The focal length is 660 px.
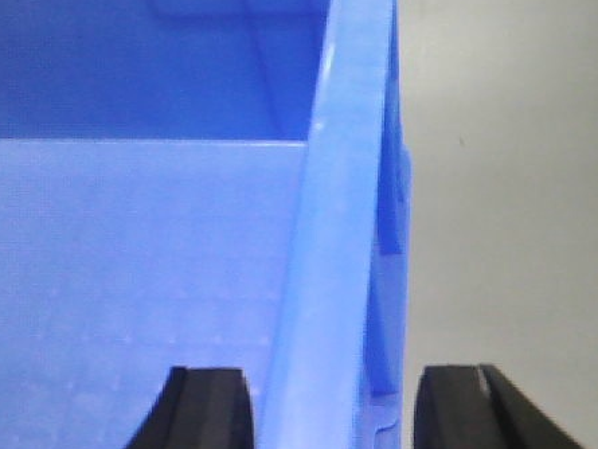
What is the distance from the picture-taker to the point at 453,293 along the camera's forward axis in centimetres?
104.0

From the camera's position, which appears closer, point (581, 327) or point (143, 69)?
point (143, 69)

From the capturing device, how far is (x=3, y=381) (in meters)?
0.31

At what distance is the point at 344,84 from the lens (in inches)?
6.25

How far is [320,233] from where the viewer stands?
0.14 meters

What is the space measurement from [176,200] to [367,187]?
220 millimetres

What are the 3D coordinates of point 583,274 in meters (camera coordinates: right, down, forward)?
(0.446, 0.079, 1.026)

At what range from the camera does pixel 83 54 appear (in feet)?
1.01

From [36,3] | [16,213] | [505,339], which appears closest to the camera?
[36,3]

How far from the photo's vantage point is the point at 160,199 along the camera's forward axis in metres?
0.34

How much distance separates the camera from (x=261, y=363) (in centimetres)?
31.0

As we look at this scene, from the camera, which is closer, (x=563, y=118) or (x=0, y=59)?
(x=0, y=59)

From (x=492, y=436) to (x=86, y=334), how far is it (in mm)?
250

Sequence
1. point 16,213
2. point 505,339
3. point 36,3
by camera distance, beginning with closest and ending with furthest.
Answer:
point 36,3 < point 16,213 < point 505,339

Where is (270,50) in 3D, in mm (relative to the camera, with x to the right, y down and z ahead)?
(-12, -76, 294)

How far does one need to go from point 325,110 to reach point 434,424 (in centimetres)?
7.9

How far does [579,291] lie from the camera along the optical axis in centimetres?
101.9

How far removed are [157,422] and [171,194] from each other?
0.840ft

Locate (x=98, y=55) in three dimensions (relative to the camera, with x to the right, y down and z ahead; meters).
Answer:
(-0.090, -0.076, 0.305)

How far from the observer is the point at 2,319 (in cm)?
33.0

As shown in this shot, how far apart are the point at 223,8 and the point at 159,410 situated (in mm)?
217

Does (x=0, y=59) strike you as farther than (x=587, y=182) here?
No

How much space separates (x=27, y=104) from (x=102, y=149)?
0.04 meters
